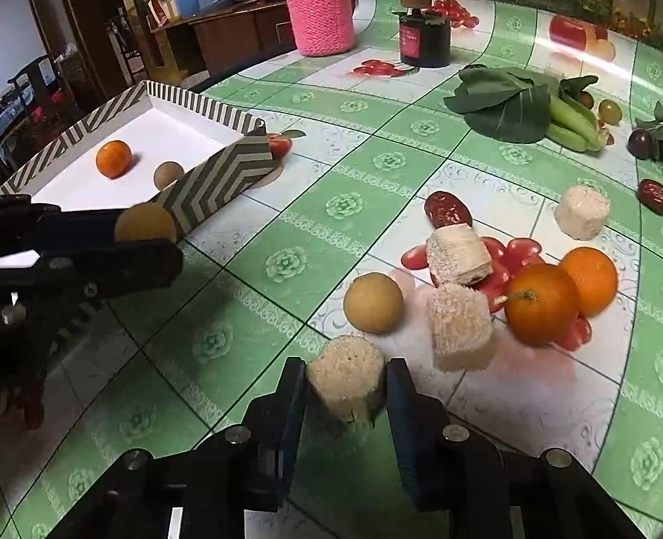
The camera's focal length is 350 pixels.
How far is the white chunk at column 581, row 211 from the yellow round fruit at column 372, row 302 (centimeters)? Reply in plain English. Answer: The Euclidean distance from the white chunk at column 581, row 211 to the yellow round fruit at column 372, row 302 measures 12.0 centimetres.
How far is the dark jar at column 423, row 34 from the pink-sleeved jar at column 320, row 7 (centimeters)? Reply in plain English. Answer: The Euclidean distance from the dark jar at column 423, row 34 to the pink-sleeved jar at column 320, row 7 measures 12.8 centimetres.
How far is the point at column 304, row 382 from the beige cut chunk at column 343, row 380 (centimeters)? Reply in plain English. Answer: The Euclidean distance from the point at column 304, row 382 to the beige cut chunk at column 343, row 380 measures 1.3 centimetres.
